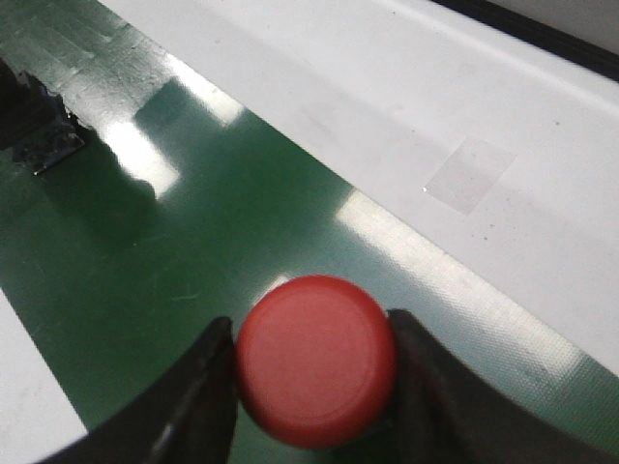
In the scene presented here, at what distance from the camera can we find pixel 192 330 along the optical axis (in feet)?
0.654

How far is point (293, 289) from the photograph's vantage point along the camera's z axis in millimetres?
109

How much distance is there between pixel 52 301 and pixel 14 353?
0.110m

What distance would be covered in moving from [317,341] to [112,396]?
13.1 centimetres

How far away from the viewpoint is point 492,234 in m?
0.257

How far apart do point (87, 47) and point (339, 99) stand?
0.538 feet

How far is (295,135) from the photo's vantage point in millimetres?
320

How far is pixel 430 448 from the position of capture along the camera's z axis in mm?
80

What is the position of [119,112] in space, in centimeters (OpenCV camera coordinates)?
(-10.5, -6.1, 26.9)

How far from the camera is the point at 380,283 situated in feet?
0.620

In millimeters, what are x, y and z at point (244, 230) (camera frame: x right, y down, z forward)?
(-28, 4, 215)

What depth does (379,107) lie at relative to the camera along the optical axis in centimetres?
31.3

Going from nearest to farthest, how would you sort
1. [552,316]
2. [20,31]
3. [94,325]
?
[94,325] < [552,316] < [20,31]

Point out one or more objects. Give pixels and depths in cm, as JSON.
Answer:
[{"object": "red button", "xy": [316, 360], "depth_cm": 10.1}]

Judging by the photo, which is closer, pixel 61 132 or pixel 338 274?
pixel 338 274

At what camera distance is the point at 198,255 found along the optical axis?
21.5 cm

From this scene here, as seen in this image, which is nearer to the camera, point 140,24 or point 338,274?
point 338,274

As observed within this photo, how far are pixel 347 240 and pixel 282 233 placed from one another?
2.9 cm
